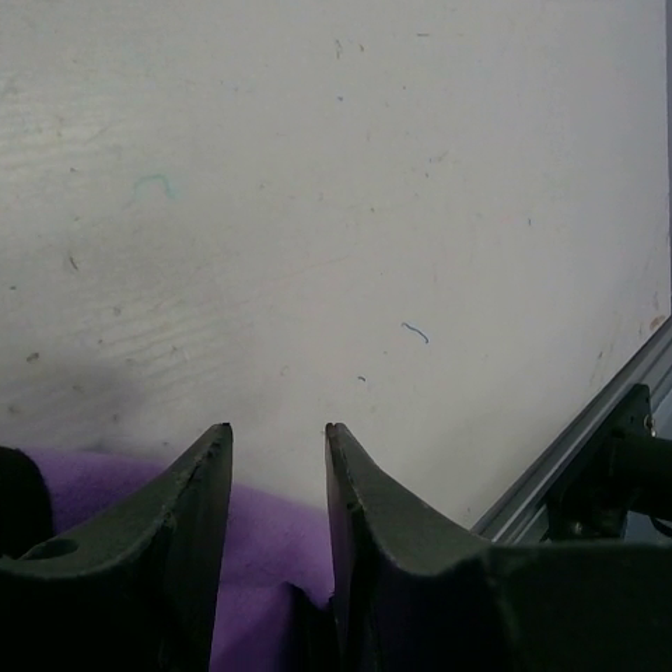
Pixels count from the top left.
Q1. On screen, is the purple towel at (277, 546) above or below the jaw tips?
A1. below

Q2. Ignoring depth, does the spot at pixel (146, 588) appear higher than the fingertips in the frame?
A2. no

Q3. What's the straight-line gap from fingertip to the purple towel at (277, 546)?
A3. 66mm

